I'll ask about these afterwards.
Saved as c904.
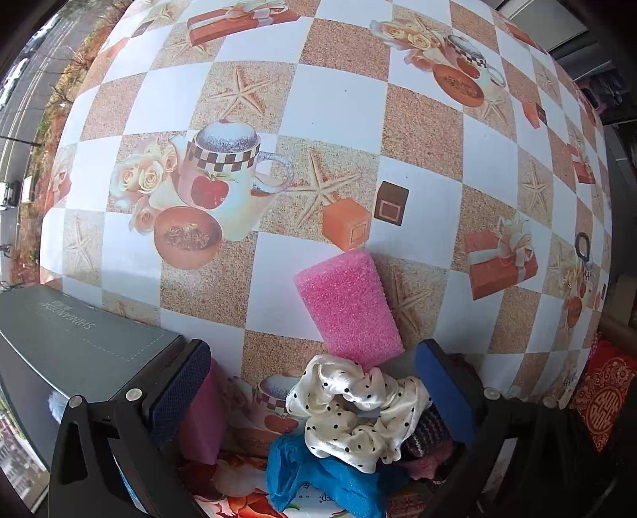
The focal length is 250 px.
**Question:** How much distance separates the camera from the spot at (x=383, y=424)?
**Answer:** 118 millimeters

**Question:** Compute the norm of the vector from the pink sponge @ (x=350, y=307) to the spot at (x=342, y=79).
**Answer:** 153 millimeters

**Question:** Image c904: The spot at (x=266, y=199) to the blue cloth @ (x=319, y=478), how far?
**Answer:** 204 millimeters

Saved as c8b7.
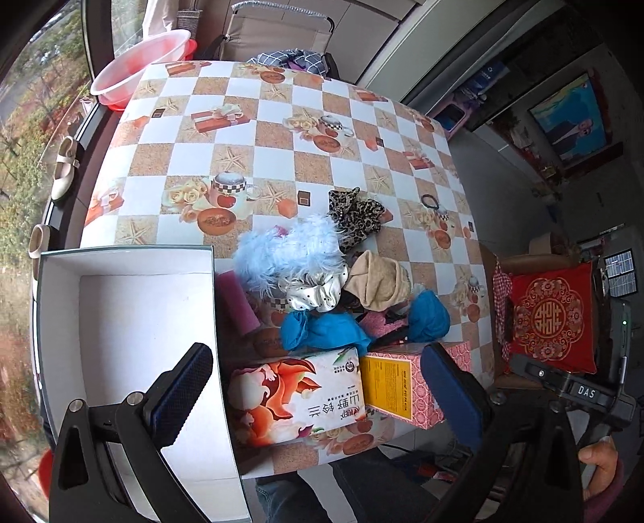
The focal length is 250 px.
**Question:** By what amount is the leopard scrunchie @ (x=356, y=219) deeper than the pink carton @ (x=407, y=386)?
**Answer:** 151 millimeters

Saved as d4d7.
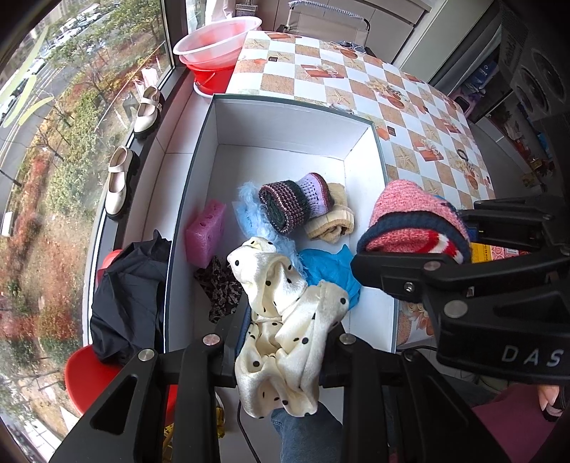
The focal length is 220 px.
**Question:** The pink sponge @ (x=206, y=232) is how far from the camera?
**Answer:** 192 millimeters

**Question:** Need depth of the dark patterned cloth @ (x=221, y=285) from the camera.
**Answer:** 226 millimeters

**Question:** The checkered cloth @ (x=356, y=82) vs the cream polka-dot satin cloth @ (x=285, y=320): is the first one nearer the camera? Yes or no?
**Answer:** No

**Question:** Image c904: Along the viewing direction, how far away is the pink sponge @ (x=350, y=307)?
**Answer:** 133 millimeters

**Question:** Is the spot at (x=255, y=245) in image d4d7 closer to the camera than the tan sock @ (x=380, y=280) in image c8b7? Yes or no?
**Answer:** Yes

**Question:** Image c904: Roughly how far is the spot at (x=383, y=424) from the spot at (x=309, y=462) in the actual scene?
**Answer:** 66 millimeters

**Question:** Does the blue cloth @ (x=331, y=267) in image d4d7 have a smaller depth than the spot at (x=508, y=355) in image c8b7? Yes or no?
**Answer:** Yes

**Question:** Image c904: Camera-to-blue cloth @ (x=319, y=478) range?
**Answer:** 137 millimeters

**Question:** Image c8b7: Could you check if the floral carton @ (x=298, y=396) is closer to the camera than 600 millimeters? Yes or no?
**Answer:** Yes

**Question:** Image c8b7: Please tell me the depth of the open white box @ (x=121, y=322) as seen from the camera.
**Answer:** 240 millimeters

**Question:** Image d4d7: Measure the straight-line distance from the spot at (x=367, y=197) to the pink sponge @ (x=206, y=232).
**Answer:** 191 millimeters

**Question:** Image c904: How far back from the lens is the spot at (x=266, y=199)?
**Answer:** 142 millimeters

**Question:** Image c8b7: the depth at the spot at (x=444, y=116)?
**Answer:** 1264 millimeters

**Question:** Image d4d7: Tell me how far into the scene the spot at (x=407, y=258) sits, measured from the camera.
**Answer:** 80 millimeters

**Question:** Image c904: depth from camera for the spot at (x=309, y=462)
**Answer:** 136 millimeters

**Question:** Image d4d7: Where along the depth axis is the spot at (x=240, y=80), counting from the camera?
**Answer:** 339 millimeters

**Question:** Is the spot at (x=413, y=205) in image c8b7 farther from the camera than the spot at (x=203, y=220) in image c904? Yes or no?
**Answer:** Yes

